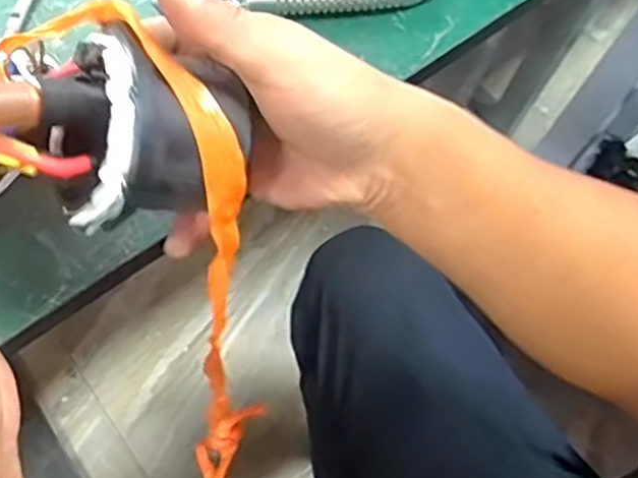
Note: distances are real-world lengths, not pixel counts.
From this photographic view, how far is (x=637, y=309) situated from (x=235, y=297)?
0.88 m

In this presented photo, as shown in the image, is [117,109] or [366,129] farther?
[366,129]

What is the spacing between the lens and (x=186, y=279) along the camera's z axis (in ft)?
3.74

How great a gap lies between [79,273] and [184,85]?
0.437 feet

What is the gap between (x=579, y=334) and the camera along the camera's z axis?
35.2 cm

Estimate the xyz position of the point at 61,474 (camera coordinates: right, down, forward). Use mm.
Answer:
(-383, 348, 988)

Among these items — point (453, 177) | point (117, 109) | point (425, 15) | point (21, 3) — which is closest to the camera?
point (117, 109)

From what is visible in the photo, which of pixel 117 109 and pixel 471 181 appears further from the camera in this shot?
pixel 471 181

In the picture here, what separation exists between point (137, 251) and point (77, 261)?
3.1cm

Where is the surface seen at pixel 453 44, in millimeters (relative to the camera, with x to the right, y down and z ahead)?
(77, -119, 427)

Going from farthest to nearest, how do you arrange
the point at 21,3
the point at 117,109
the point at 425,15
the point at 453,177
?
the point at 425,15, the point at 21,3, the point at 453,177, the point at 117,109

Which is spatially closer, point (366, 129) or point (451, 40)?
point (366, 129)

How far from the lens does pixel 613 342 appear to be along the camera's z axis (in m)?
0.35

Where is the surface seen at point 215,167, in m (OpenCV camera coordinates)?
(-0.040, -0.027, 0.254)

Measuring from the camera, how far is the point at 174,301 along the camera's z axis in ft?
3.73

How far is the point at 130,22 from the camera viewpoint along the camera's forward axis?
0.755 ft

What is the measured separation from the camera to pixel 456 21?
1.434 ft

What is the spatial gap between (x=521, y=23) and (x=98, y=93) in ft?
4.02

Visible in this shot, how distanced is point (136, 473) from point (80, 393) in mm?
152

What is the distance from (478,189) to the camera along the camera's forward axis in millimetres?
307

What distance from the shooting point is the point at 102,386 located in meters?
1.08

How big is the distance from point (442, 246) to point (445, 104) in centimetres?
6.6

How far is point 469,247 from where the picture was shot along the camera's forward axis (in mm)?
330
